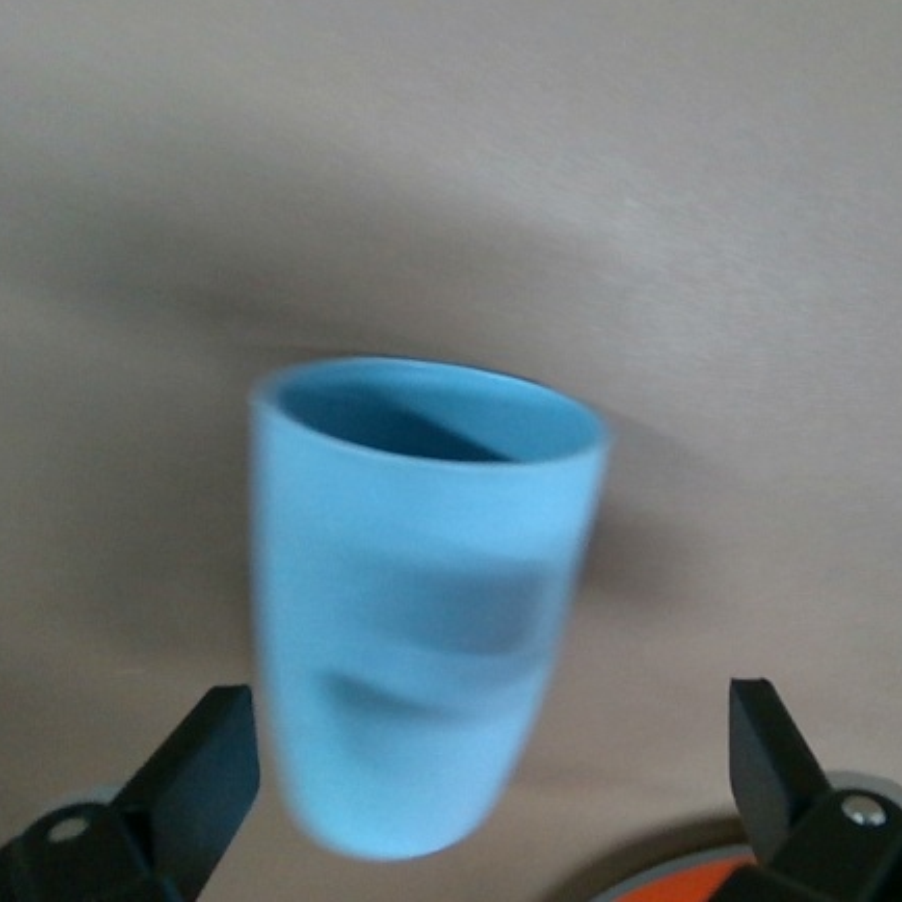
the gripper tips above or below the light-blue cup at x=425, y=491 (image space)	Below.
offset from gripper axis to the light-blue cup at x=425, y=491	Left 12 mm; up 46 mm.
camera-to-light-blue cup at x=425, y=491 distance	148 mm.
